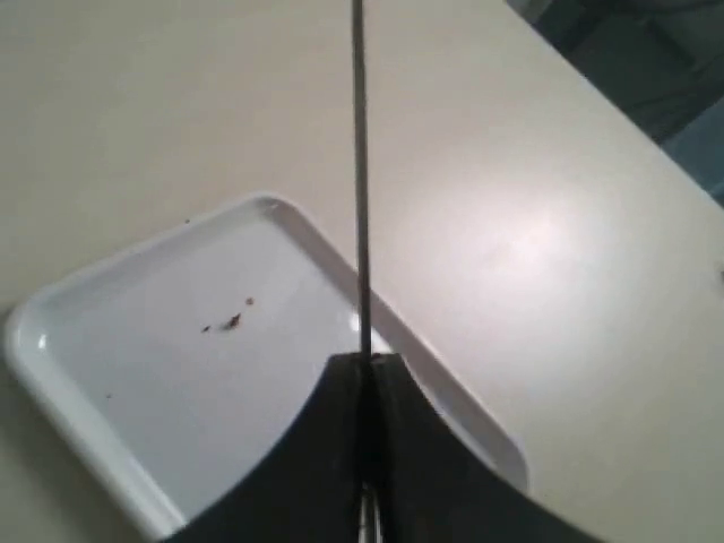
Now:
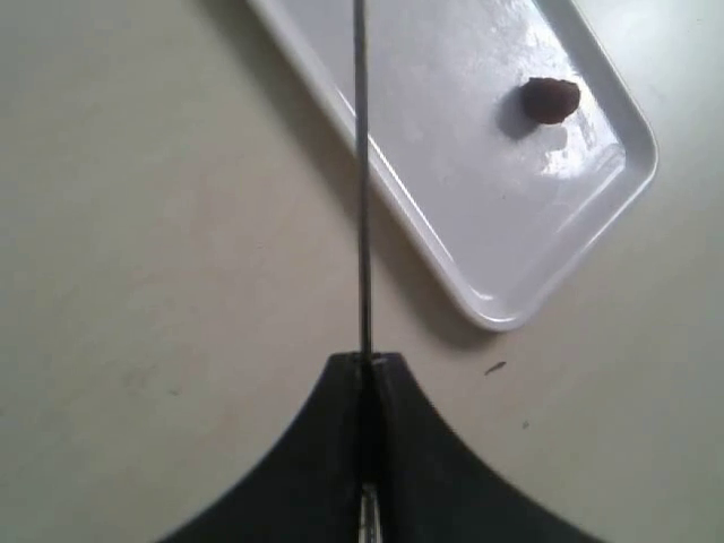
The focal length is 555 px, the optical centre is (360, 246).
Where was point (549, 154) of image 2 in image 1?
hidden
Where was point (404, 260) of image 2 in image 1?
out of view
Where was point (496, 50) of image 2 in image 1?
hidden
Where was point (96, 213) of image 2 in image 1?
out of view
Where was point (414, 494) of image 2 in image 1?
on the gripper
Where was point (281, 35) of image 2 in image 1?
[91, 466]
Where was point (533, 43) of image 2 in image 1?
hidden
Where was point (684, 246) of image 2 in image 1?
out of view
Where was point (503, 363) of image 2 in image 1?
out of view
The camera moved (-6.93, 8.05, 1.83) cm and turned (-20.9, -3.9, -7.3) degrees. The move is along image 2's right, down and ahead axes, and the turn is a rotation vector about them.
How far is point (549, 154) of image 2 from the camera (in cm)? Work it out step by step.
Match in image 1: hidden, so can't triangulate
Depth by eye ≈ 31.9 cm
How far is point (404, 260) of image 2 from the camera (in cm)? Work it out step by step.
Match in image 1: out of view, so can't triangulate
Depth by eye ≈ 26.4 cm
